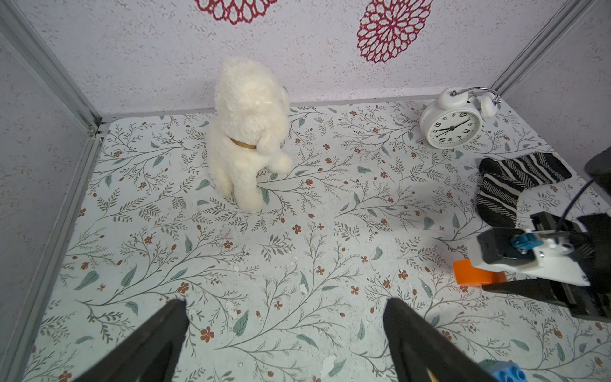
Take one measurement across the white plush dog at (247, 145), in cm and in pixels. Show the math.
Physical size ~ 23.3 cm
Edge pixels: (244, 58), (251, 212)
Size in pixels = sqrt((251 - 244)**2 + (212 - 58)**2) = 154 px
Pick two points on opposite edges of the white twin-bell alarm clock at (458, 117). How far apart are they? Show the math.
Physical size ~ 11.7 cm
Edge pixels: (438, 98), (476, 135)
Size in pixels = sqrt((476 - 438)**2 + (135 - 98)**2) = 53 px
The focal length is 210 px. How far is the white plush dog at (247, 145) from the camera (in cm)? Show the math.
Depth = focal length * physical size / size in pixels = 210 * 23.3 / 154 = 31.8 cm
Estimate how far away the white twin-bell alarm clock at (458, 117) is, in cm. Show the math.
Depth = focal length * physical size / size in pixels = 210 * 11.7 / 53 = 46.4 cm
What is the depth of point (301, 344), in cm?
30.9
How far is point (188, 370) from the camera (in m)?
0.29
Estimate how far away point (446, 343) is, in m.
0.07
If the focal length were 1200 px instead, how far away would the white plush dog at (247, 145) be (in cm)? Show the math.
Depth = focal length * physical size / size in pixels = 1200 * 23.3 / 154 = 181.6 cm
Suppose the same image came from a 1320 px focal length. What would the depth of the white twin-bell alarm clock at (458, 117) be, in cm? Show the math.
Depth = focal length * physical size / size in pixels = 1320 * 11.7 / 53 = 291.4 cm
